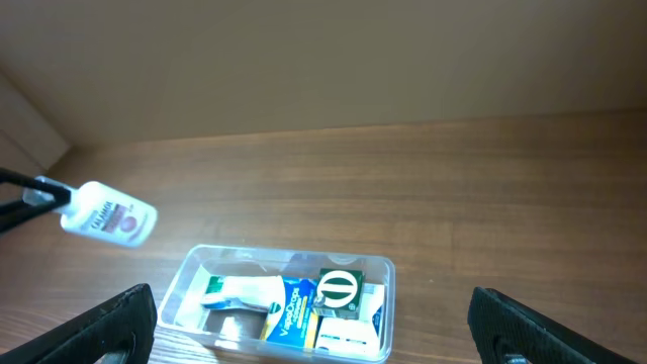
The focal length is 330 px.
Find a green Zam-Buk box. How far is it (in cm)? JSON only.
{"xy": [338, 298], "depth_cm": 43.9}
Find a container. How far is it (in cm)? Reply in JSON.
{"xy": [229, 338], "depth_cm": 46.2}
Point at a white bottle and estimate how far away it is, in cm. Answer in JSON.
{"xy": [106, 216], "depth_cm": 35.7}
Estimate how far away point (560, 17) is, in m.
0.56
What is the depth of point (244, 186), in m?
0.74
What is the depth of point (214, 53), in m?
0.72
